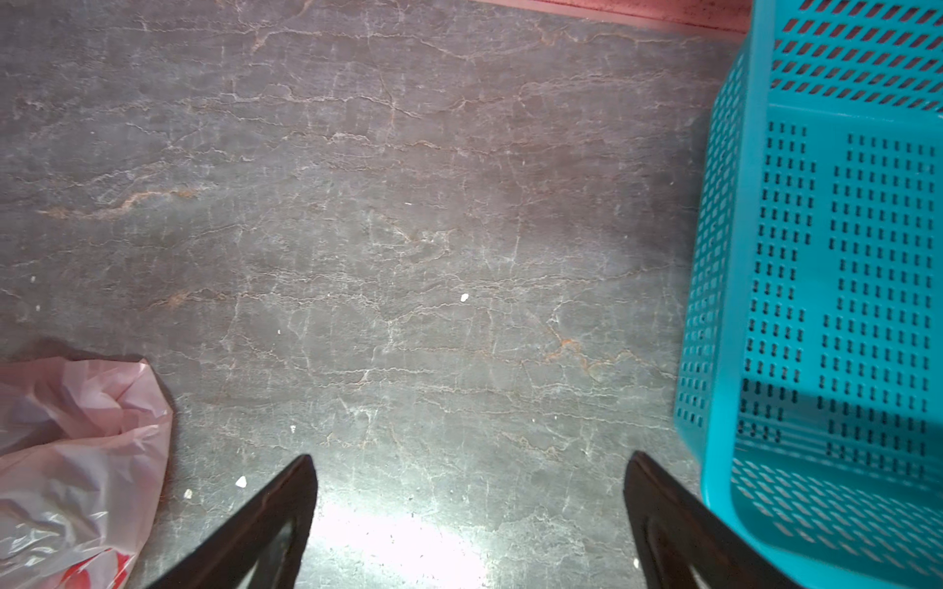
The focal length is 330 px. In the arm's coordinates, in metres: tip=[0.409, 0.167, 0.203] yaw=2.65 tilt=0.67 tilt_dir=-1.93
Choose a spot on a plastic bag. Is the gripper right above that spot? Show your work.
Plastic bag: pixel (86, 414)
Spot straight below the gripper: (487, 396)
Gap right in the picture ≈ -0.341 m
Gap up in the picture ≈ -0.013 m
Picture right, in the arm's axes = (cos(yaw), sin(yaw)) = (cos(2.65), sin(2.65)) = (-0.882, 0.472)
Picture up, in the arm's axes = (-sin(yaw), cos(yaw)) = (-0.472, -0.882)
Move = gap right × picture right + gap up × picture up = -0.341 × (-0.882, 0.472) + (-0.013) × (-0.472, -0.882) = (0.307, -0.149) m
Goal = tip + move = (0.409, 0.167) + (0.307, -0.149) = (0.716, 0.018) m
Distance to move = √(0.307² + (-0.149)²) = 0.341 m
Lined up (within 0.02 m)? 0.341 ≥ 0.02, so no
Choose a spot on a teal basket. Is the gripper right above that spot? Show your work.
Teal basket: pixel (810, 406)
Spot straight below the gripper: (487, 396)
Gap right in the picture ≈ 0.251 m
Gap up in the picture ≈ -0.006 m
Picture right, in the arm's axes = (cos(yaw), sin(yaw)) = (cos(2.65), sin(2.65)) = (-0.882, 0.472)
Picture up, in the arm's axes = (-sin(yaw), cos(yaw)) = (-0.472, -0.882)
Move = gap right × picture right + gap up × picture up = 0.251 × (-0.882, 0.472) + (-0.006) × (-0.472, -0.882) = (-0.219, 0.124) m
Goal = tip + move = (0.409, 0.167) + (-0.219, 0.124) = (0.190, 0.291) m
Distance to move = √((-0.219)² + 0.124²) = 0.252 m
Lined up (within 0.02 m)? 0.252 ≥ 0.02, so no
